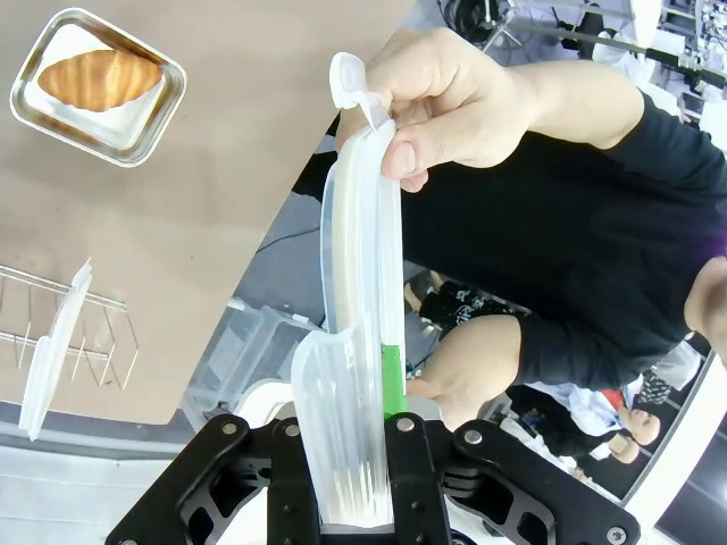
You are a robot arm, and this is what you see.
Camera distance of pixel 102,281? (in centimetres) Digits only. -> 47.3
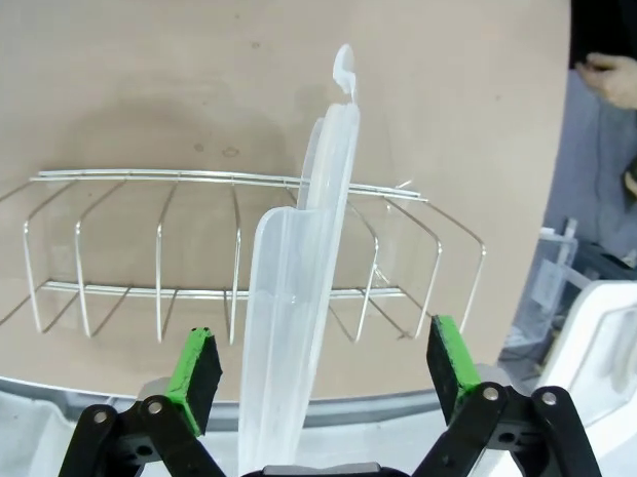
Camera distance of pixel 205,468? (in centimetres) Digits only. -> 7.0
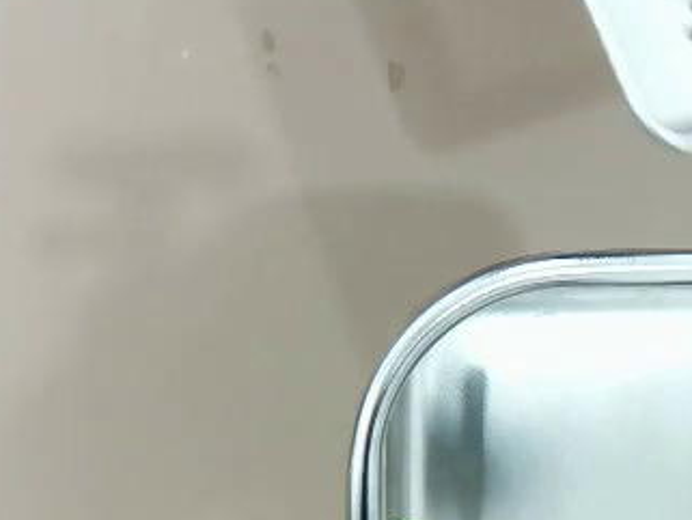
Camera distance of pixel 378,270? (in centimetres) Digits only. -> 35.0
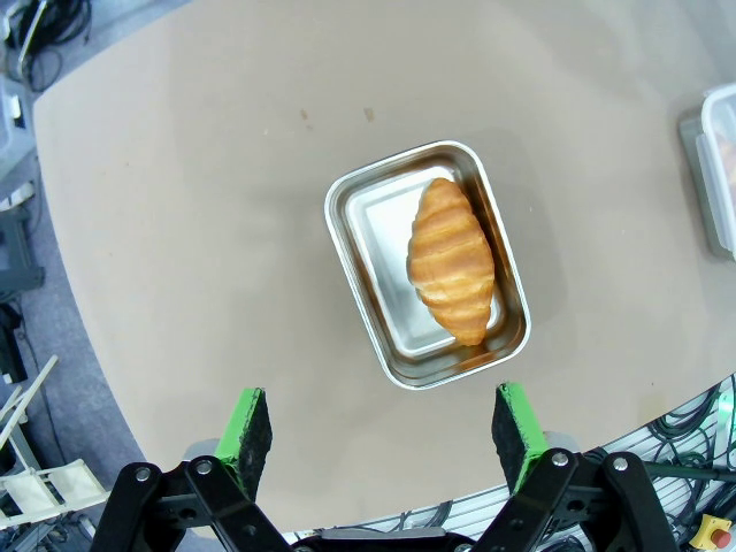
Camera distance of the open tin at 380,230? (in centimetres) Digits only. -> 25.2
